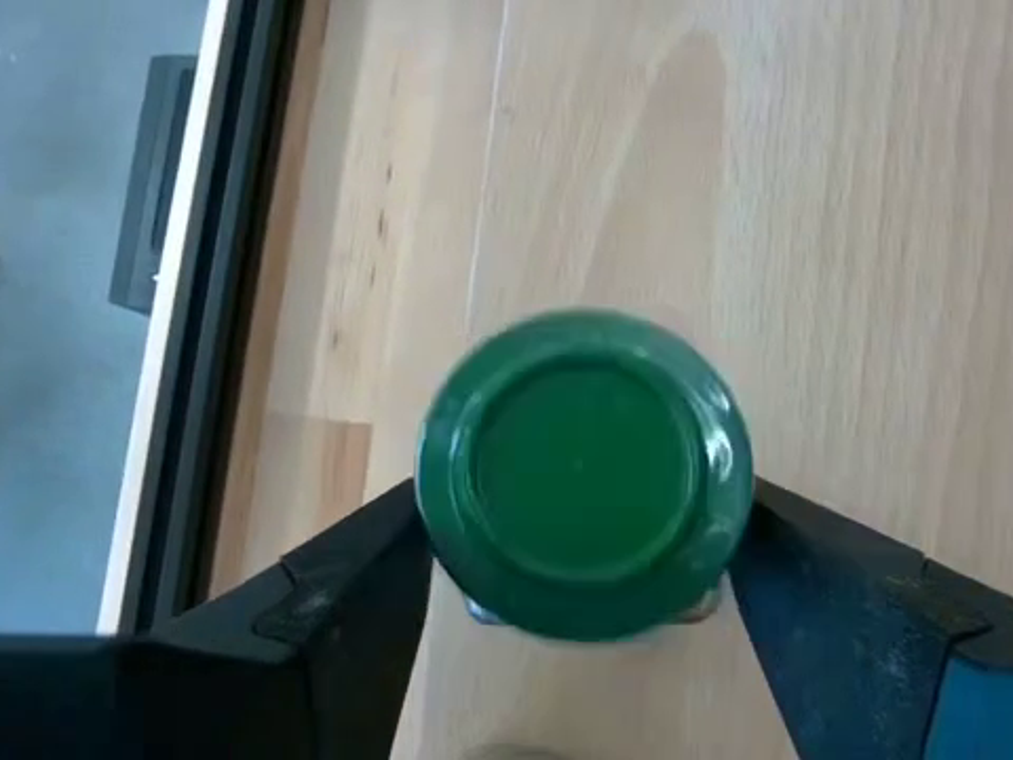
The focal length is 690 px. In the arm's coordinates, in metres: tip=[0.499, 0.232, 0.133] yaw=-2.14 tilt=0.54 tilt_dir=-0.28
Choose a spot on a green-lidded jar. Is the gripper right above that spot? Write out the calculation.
Green-lidded jar: pixel (587, 463)
Spot straight below the gripper: (582, 504)
Offset right in the image: about 0.003 m
Offset up in the image: about 0.004 m
Image right, in the arm's axes = (cos(yaw), sin(yaw)) = (cos(-2.14), sin(-2.14)) = (-0.539, -0.842)
Image up, in the arm's axes = (-sin(yaw), cos(yaw)) = (0.842, -0.539)
Move = offset right * image right + offset up * image up = 0.003 * (-0.539, -0.842) + 0.004 * (0.842, -0.539) = (0.002, -0.005) m
New position = tip + move = (0.499, 0.232) + (0.002, -0.005) = (0.501, 0.227) m
Length of the move = sqrt(0.002^2 + (-0.005)^2) = 0.005 m
Lined up (within 0.02 m)? 0.005 < 0.02, so yes
